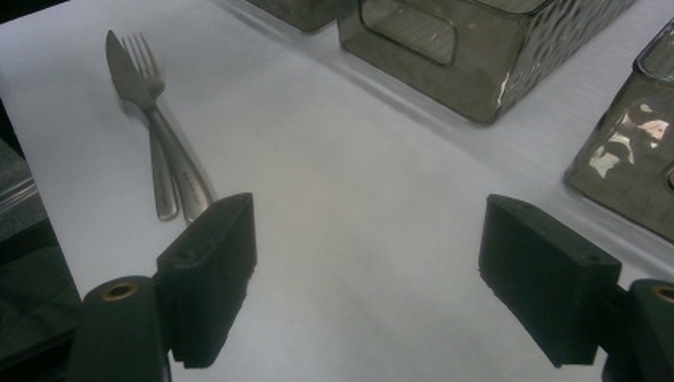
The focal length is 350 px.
Please compute the straight-line distance between the point at (202, 96) and the point at (196, 58).
A) 12.3 centimeters
B) 26.0 centimeters
C) 5.9 centimeters
D) 2.8 centimeters
Answer: C
Please report the distance between the lens and the point at (450, 21).
A) 19.6 centimeters
B) 35.0 centimeters
Answer: A
How far away from the viewer does the point at (154, 183) sit?
A) 5.7 centimeters
B) 22.7 centimeters
C) 11.4 centimeters
D) 45.4 centimeters
Answer: B
distance camera the point at (196, 58)
A) 101.1 centimeters
B) 31.3 centimeters
C) 68.4 centimeters
D) 46.3 centimeters
Answer: B
